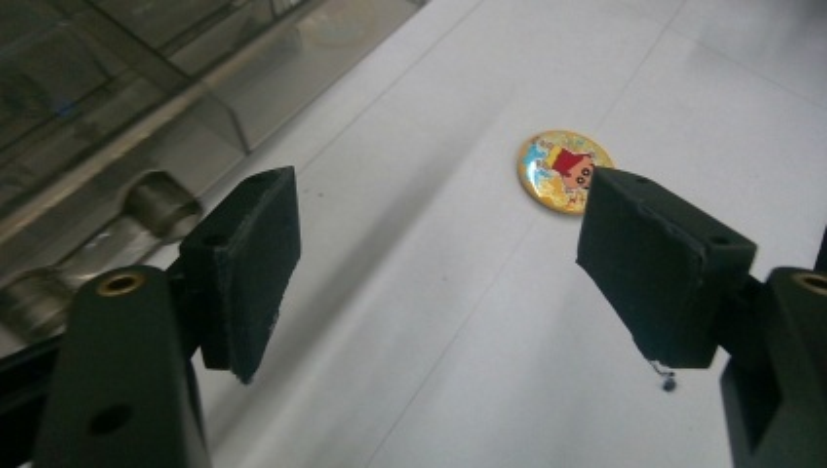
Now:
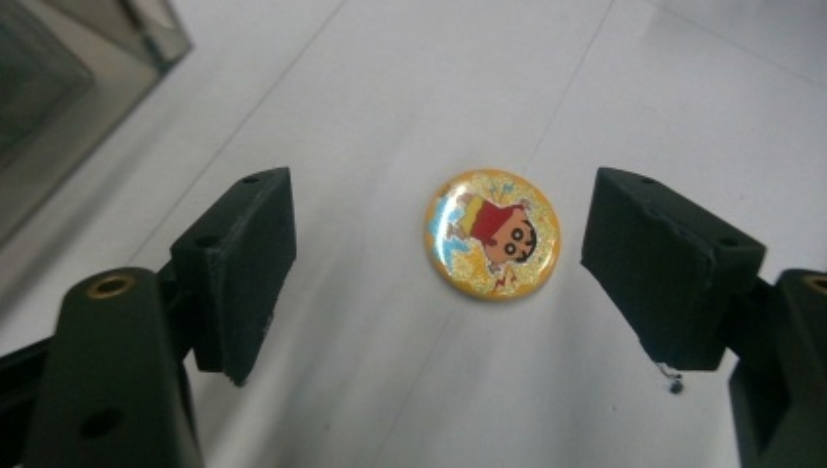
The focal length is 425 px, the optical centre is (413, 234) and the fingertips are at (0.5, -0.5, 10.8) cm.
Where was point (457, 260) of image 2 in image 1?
[542, 182]
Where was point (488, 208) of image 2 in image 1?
[565, 153]
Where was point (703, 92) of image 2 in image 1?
[729, 103]
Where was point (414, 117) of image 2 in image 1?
[513, 93]
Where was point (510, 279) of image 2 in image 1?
[579, 199]
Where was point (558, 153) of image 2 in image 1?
[616, 128]
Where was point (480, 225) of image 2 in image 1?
[560, 163]
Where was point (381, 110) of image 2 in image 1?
[490, 85]
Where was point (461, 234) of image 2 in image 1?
[546, 167]
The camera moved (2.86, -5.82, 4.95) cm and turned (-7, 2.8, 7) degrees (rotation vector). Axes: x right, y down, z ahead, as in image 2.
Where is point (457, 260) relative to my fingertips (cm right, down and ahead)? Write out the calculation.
Match in image 1: (542, 182)
Lens distortion: small
Corrected for the turn = (542, 182) rotated by (7, -2.8, -7) degrees = (512, 115)
Disparity in y = 115 - 260 = -145 px
Pixels from centre = 115 - 234 = -119 px
Depth = (focal length * move down - pixels from centre * move ahead) / disparity = (425 * (-5.82) - (-119) * 4.95) / (-145) = (-2473.5 - (-589.05)) / (-145) = -1884.45 / (-145) = 13.0 cm
Right of the camera = (x - centre x) * depth / focal length = (457 - 413) * 13.0 / 425 = 1.3 cm
Down from the camera = (y - centre y) * depth / focal length = (260 - 234) * 13.0 / 425 = 0.8 cm
Offset = (right, down, depth) - fingertips = (1.3, 0.8, 13.0) - (0.5, -0.5, 10.8) = (0.8, 1.3, 2.2) cm
If I closed now, would that point be between the fingertips? no
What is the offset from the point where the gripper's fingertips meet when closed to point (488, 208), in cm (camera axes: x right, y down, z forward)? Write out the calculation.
Match in image 1: (565, 153)
Lens distortion: small
Corrected for the turn = (565, 153) rotated by (7, -2.8, -7) degrees = (532, 82)
Disparity in y = 82 - 208 = -126 px
Pixels from centre = 82 - 234 = -152 px
Depth = (focal length * move down - pixels from centre * move ahead) / disparity = (425 * (-5.82) - (-152) * 4.95) / (-126) = (-2473.5 - (-752.4)) / (-126) = -1721.1 / (-126) = 13.7 cm
Right of the camera = (x - centre x) * depth / focal length = (488 - 413) * 13.7 / 425 = 2.4 cm
Down from the camera = (y - centre y) * depth / focal length = (208 - 234) * 13.7 / 425 = -0.8 cm
Offset = (right, down, depth) - fingertips = (2.4, -0.8, 13.7) - (0.5, -0.5, 10.8) = (1.9, -0.3, 2.9) cm
If I closed now, would that point be between the fingertips? no
